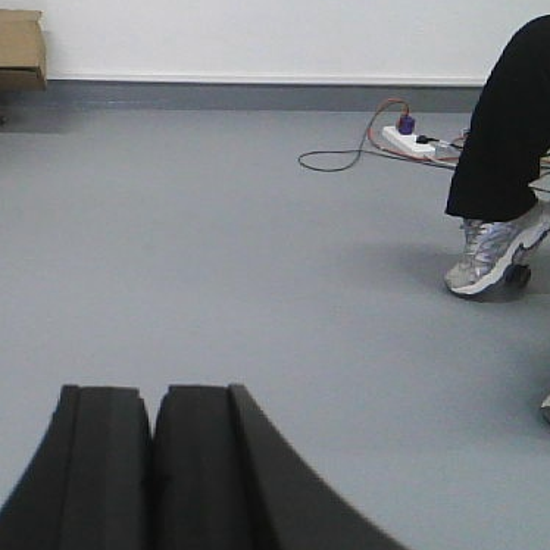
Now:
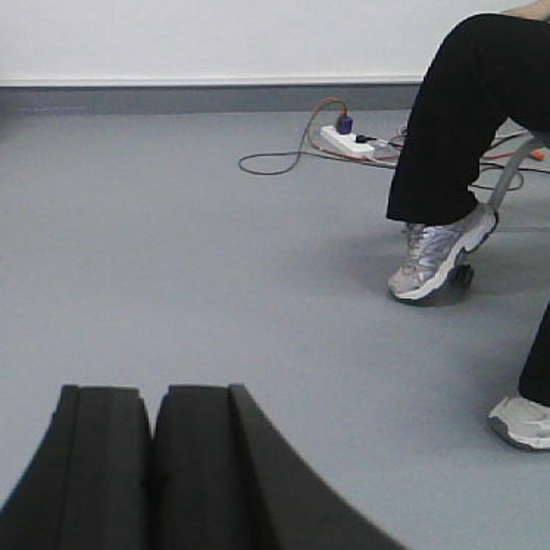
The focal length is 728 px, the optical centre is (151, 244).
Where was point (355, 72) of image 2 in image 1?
[418, 74]
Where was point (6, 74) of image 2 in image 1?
[77, 68]
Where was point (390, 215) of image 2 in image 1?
[449, 211]
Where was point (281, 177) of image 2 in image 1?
[340, 174]
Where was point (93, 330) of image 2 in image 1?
[155, 308]
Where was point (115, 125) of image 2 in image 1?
[178, 120]
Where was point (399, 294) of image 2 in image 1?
[454, 289]
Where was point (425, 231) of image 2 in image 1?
[483, 227]
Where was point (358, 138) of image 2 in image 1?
[419, 139]
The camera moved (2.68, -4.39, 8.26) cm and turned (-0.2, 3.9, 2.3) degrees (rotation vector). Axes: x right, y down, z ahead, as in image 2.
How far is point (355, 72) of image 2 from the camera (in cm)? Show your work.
Same point in image 1: (418, 74)
Lens distortion: small
Without the rotation = (418, 74) rotated by (0.2, -3.9, -2.3) degrees = (356, 66)
Disparity in y = 66 - 72 = -6 px, too small to triangulate
Depth ~ 265.9 cm
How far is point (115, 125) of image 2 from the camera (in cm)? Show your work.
Same point in image 1: (178, 120)
Lens distortion: small
Without the rotation = (178, 120) rotated by (0.2, -3.9, -2.3) degrees = (123, 117)
Disparity in x = 123 - 115 = 8 px, too small to triangulate
Depth ~ 258.7 cm
